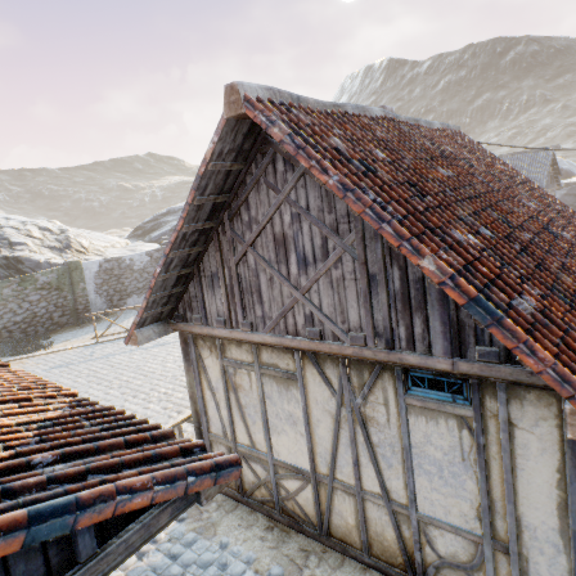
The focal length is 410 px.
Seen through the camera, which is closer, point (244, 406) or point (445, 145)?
point (244, 406)

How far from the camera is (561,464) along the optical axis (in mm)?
3974

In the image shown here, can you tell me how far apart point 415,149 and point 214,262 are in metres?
3.36

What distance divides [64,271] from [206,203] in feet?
61.1

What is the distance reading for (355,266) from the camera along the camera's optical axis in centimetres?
445

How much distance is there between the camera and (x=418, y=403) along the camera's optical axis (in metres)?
4.67

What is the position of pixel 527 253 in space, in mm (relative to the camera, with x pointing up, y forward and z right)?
(410, 4682, 2720)

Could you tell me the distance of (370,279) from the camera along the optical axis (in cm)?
438

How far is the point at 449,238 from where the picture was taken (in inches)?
152

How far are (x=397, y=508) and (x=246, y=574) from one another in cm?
231

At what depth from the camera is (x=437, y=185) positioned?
5.05 metres

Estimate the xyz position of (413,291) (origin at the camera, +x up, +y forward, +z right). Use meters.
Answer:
(-0.01, 4.12, 1.24)

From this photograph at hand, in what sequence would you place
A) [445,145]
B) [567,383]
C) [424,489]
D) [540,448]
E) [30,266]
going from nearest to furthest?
[567,383] → [540,448] → [424,489] → [445,145] → [30,266]

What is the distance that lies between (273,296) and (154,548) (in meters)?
4.32

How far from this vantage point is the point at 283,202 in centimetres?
482

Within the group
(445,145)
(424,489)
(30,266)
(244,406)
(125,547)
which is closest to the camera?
(125,547)

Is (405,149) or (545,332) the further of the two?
(405,149)

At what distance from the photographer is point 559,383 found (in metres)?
2.94

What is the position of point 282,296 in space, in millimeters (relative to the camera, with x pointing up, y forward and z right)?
(-78, 5200, -76)

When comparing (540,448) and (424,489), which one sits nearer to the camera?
(540,448)

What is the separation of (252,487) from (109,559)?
4.90 meters

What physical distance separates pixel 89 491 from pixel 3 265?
23.8 m

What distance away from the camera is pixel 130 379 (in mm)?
13015
